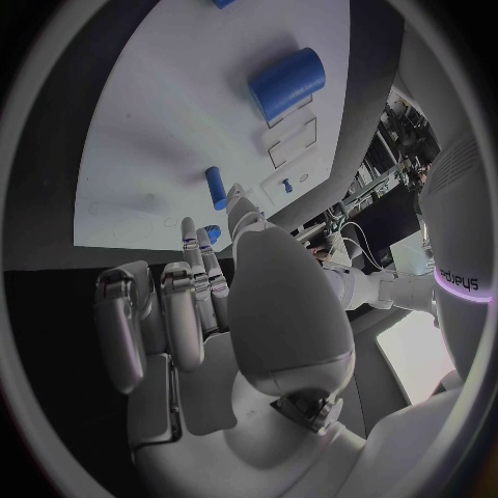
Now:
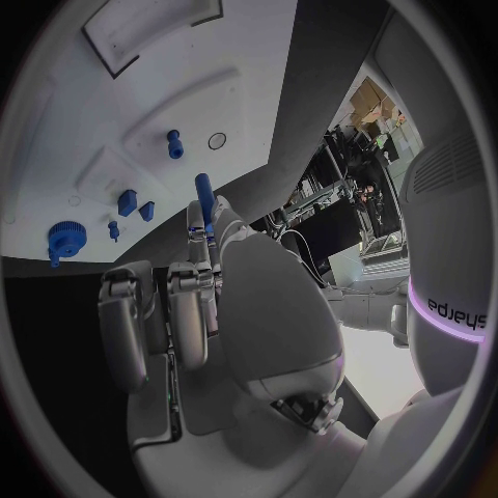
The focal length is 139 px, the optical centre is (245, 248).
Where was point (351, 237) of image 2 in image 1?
[410, 224]
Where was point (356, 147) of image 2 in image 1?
[408, 124]
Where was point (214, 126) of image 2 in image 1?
[302, 170]
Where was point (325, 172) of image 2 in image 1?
[379, 159]
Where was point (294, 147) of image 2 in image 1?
[346, 162]
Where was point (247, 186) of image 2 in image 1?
[314, 192]
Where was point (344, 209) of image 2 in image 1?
[401, 195]
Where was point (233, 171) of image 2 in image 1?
[308, 187]
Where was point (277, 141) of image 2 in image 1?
[334, 163]
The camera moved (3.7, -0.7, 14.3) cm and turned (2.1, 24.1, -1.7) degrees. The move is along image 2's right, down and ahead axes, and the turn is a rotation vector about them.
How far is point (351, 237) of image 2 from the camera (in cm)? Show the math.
In image 1: (410, 224)
Lens distortion: too large to triangulate
Depth ≈ 102.9 cm
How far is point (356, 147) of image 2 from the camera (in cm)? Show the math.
In image 1: (408, 124)
Lens distortion: too large to triangulate
Depth ≈ 169.9 cm
